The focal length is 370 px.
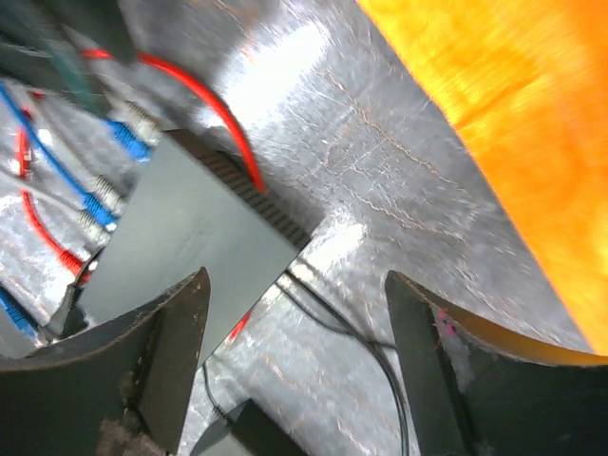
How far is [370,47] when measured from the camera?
0.649ft

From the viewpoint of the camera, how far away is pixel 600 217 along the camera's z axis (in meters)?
0.189

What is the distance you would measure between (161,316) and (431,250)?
0.169 m

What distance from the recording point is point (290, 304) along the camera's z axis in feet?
0.843

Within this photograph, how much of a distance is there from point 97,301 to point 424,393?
9.36 inches

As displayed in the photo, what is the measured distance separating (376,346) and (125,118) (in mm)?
216

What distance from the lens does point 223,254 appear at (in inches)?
8.42

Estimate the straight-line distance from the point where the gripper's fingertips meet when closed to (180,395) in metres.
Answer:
0.059

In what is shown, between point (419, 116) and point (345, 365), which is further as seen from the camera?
point (345, 365)

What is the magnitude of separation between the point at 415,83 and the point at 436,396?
0.526ft

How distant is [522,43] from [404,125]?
0.065 m

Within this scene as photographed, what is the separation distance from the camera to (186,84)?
0.221m

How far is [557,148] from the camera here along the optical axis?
182mm

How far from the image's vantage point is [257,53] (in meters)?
0.213

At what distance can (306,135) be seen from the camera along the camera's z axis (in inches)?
8.66

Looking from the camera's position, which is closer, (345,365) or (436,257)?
(436,257)

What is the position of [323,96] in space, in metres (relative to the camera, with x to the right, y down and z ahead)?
(0.012, -0.075, 0.211)

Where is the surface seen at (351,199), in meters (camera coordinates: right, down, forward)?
(0.030, -0.017, 0.225)

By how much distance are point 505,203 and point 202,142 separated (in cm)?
17.6

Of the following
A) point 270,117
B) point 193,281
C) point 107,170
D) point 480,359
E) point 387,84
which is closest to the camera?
point 480,359

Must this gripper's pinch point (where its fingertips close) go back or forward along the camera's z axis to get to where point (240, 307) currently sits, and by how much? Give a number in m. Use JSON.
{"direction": "forward", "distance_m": 0.072}

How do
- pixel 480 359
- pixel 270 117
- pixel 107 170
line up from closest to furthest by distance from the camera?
pixel 480 359, pixel 270 117, pixel 107 170

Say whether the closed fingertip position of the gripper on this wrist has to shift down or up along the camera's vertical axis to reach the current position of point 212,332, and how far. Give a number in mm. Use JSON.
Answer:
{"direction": "down", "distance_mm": 44}

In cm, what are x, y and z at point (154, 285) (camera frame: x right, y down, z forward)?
(-9.6, 3.7, 24.0)

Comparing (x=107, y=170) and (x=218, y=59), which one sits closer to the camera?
(x=218, y=59)

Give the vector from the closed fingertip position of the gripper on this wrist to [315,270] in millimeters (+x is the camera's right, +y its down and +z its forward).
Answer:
(11, 6, 96)

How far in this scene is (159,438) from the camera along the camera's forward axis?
3.80 inches
